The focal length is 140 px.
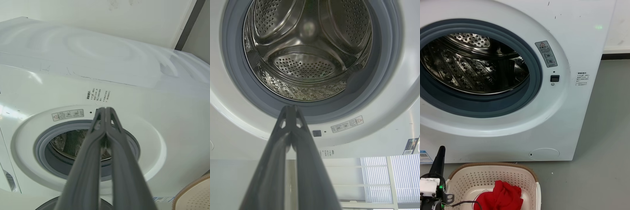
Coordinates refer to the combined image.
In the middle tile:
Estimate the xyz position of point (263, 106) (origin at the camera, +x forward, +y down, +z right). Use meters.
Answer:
(0.353, 0.003, -0.131)

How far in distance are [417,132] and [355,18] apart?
43.5 cm

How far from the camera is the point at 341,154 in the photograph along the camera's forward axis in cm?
43.1

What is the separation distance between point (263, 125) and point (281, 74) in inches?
15.51

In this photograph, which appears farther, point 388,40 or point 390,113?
point 390,113

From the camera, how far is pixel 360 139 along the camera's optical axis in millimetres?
390

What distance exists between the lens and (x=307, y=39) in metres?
0.626

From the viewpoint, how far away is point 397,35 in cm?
26.4

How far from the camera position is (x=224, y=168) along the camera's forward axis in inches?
25.17

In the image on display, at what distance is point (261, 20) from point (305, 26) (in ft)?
0.644

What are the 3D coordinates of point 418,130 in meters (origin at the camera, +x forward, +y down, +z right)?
(0.373, 0.059, 0.244)

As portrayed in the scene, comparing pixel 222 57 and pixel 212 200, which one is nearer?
pixel 222 57

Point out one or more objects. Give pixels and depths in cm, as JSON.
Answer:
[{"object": "drum", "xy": [309, 49], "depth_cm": 65.7}]

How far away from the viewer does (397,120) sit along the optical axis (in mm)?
353

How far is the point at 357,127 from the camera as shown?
391 mm

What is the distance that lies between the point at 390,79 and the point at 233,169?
2.621 ft

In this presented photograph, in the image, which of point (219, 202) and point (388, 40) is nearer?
point (388, 40)

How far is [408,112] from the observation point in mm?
340
